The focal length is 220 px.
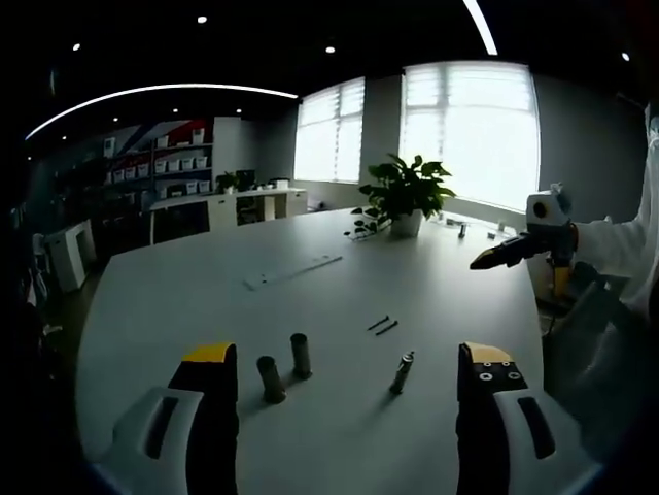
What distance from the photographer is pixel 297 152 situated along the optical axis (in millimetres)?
4179

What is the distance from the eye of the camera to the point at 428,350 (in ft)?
0.979

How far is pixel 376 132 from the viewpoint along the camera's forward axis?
2.695 metres

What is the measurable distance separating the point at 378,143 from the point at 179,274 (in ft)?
9.492

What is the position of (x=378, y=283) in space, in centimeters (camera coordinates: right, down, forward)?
(8.4, 7.6, 51.3)

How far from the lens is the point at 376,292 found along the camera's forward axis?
469 millimetres

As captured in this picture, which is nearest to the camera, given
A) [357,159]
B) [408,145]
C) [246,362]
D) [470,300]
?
[246,362]

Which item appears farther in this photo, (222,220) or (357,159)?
(357,159)

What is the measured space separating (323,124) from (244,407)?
13.723 feet

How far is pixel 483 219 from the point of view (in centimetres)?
201.3

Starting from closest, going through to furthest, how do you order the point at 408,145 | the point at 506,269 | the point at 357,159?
the point at 506,269 → the point at 408,145 → the point at 357,159

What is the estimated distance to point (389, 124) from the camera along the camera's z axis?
2516mm

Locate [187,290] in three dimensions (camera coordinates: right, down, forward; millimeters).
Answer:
(-360, 90, 402)

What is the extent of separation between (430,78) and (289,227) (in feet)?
8.737

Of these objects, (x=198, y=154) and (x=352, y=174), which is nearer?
(x=352, y=174)

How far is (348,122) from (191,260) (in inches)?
133.39

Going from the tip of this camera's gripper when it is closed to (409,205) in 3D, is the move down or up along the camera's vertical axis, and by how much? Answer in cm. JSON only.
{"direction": "up", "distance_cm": 24.3}

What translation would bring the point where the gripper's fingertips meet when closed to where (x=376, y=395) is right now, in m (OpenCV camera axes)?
(0.037, 0.119, 0.107)

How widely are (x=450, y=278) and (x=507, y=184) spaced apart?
2.042 m

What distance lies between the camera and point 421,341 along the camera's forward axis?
31.8cm

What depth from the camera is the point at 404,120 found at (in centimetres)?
238.8

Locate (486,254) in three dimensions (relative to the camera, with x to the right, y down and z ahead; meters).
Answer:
(0.225, 0.004, 0.287)

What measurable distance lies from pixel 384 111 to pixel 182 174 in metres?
4.554

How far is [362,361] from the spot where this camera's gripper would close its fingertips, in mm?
192

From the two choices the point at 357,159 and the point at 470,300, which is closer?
the point at 470,300

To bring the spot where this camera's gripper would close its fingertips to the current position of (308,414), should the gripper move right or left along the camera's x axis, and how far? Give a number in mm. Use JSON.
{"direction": "left", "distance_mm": 43}

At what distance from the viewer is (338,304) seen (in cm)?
41.9
